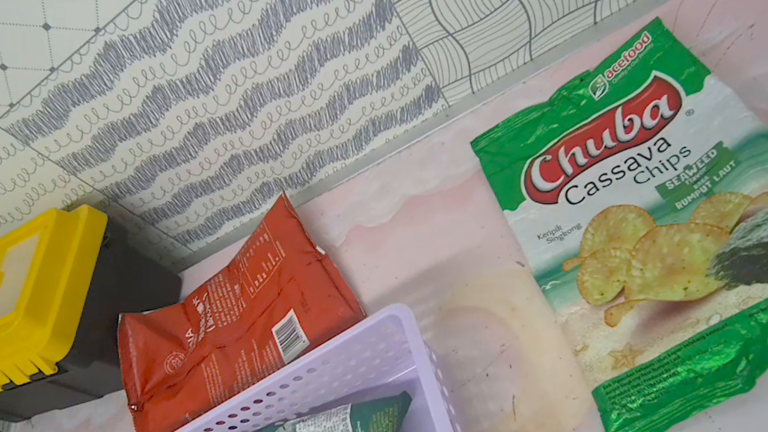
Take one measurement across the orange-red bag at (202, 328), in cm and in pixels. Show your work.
Real size ≈ 27.2 cm
Edge pixels: (123, 377), (326, 255)
Size in pixels = √((326 - 123)² + (377 - 255)²) = 237 px
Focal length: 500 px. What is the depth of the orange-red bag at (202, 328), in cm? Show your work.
Distance from the camera = focal length · real size / size in pixels = 500 · 27.2 / 237 = 57.4 cm
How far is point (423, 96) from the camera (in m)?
0.571
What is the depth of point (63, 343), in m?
0.509
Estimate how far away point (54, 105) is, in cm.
52.3
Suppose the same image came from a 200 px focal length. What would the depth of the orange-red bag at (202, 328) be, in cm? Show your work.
Distance from the camera = focal length · real size / size in pixels = 200 · 27.2 / 237 = 23.0 cm
